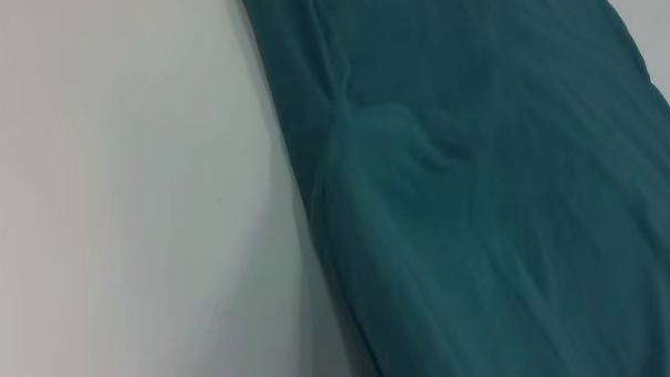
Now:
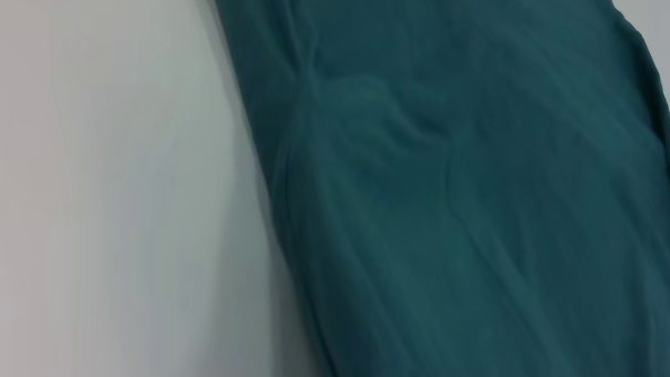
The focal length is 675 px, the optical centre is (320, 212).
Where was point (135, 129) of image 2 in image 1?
[185, 154]
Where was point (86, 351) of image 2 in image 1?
[146, 355]
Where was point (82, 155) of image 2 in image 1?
[140, 177]
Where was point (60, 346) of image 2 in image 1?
[124, 350]
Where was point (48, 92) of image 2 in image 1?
[110, 120]
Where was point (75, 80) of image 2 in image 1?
[133, 109]
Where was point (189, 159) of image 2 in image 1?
[234, 181]
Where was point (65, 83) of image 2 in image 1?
[124, 112]
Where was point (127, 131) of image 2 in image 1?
[179, 156]
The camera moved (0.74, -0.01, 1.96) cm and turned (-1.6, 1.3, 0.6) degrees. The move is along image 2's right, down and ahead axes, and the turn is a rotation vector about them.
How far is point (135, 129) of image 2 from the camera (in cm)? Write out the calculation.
Match in image 1: (185, 154)
Lens distortion: small
With the camera's turn undone = (185, 154) rotated by (1.6, -1.3, -0.6) degrees = (168, 136)
Parallax in x = 168 − 135 = 33 px
Pixels from centre = 168 − 320 = -152 px
Depth = (focal length × move right − pixels from centre × move ahead) / parallax = (675 × 0.74 − (-152) × 1.96) / 33 = (499.5 − (-297.92)) / 33 = 797.42 / 33 = 24.2 cm
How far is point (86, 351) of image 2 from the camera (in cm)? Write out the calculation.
Match in image 1: (146, 355)
Lens distortion: small
With the camera's turn undone = (146, 355) rotated by (1.6, -1.3, -0.6) degrees = (132, 338)
Parallax in x = 132 − 86 = 46 px
Pixels from centre = 132 − 320 = -188 px
Depth = (focal length × move right − pixels from centre × move ahead) / parallax = (675 × 0.74 − (-188) × 1.96) / 46 = (499.5 − (-368.48)) / 46 = 867.98 / 46 = 18.9 cm
